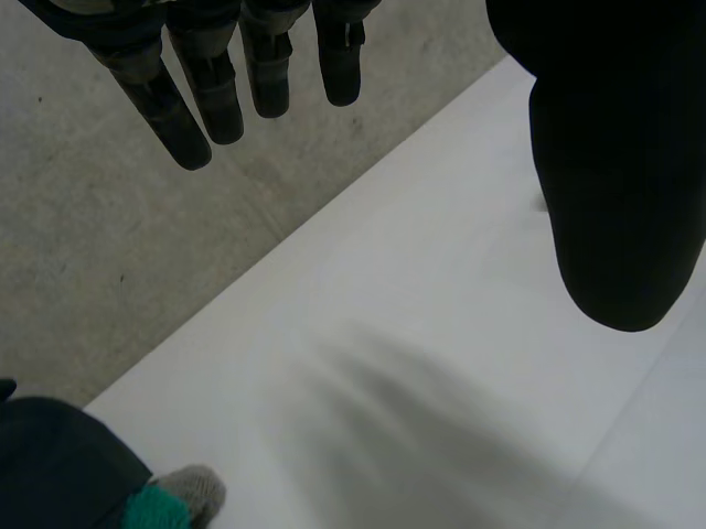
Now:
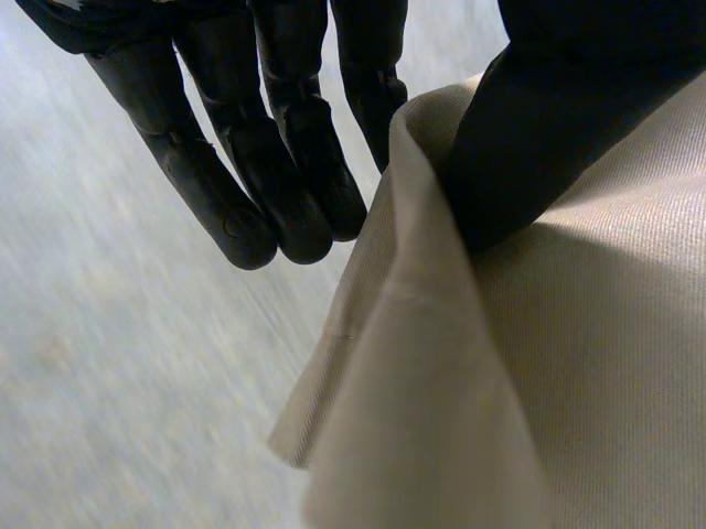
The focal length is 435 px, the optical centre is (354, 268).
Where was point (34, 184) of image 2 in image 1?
out of view
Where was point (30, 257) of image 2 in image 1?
out of view
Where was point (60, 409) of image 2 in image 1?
out of view
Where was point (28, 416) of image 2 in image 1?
out of view
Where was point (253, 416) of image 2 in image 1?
[144, 182]
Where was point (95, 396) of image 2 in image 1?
out of view
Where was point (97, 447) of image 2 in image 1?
out of view
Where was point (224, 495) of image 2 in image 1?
[119, 261]
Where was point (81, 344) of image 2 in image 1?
out of view
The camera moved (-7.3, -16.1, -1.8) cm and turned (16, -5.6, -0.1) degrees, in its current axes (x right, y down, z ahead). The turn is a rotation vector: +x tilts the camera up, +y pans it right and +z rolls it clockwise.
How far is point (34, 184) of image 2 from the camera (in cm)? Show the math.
In image 1: out of view, so can't triangulate
Estimated depth ≈ 51.4 cm
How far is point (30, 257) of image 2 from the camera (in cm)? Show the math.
In image 1: out of view, so can't triangulate
Estimated depth ≈ 51.1 cm
